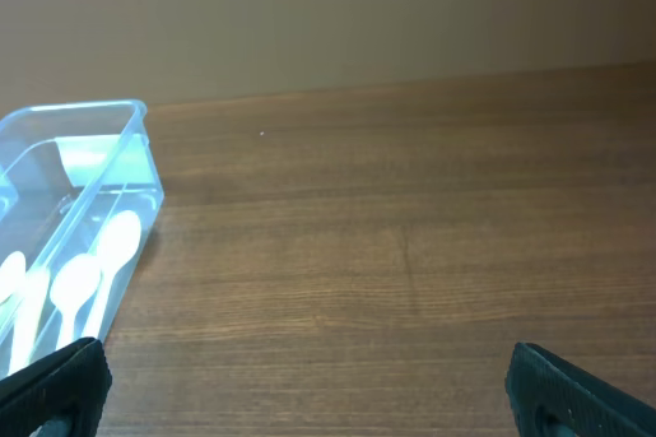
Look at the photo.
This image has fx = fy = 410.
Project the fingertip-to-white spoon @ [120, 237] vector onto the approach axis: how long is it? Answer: 0.242 m
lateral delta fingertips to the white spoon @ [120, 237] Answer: left by 0.164 m
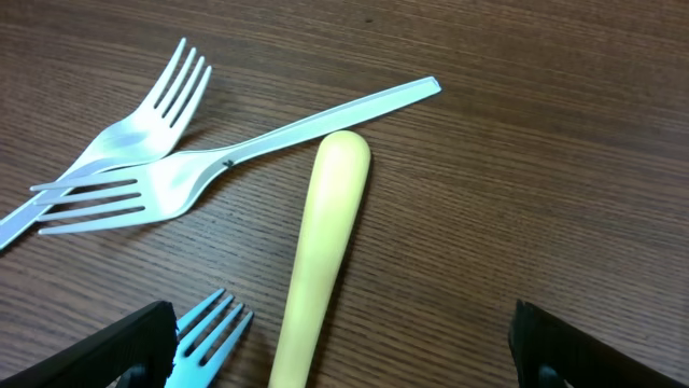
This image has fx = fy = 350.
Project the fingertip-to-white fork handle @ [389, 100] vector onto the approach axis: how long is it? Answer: 0.094 m
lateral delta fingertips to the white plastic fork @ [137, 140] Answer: left by 0.088 m
